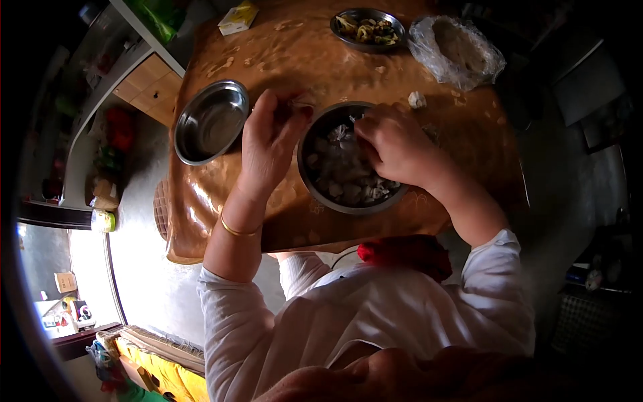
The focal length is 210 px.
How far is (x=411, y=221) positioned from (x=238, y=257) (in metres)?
0.270

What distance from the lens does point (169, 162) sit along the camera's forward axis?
0.368 metres

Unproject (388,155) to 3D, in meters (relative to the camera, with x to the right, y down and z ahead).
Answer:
(0.066, -0.054, 0.237)

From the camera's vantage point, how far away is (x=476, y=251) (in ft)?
0.902

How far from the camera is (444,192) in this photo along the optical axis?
0.243 meters

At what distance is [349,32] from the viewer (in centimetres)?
33.5

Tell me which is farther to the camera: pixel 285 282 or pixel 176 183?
pixel 285 282

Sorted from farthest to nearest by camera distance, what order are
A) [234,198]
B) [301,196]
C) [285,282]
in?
1. [285,282]
2. [301,196]
3. [234,198]

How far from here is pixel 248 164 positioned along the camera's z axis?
0.668 ft

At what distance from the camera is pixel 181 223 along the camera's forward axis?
0.345 meters

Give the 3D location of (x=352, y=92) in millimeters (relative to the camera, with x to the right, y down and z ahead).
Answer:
(38, -203, 349)

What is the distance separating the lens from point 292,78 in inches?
14.06

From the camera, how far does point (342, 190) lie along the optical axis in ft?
0.973

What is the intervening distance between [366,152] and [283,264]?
1.465ft

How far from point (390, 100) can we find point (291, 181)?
23.5cm

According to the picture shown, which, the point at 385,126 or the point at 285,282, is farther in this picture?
the point at 285,282

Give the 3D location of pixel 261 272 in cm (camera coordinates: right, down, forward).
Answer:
(-40.1, 40.7, 106.1)

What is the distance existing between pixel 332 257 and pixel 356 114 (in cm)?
86.3

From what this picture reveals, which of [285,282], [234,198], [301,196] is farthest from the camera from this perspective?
[285,282]

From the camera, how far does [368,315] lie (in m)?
0.245

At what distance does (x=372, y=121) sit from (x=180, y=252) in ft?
1.431

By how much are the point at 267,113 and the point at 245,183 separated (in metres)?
0.080

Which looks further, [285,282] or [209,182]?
[285,282]
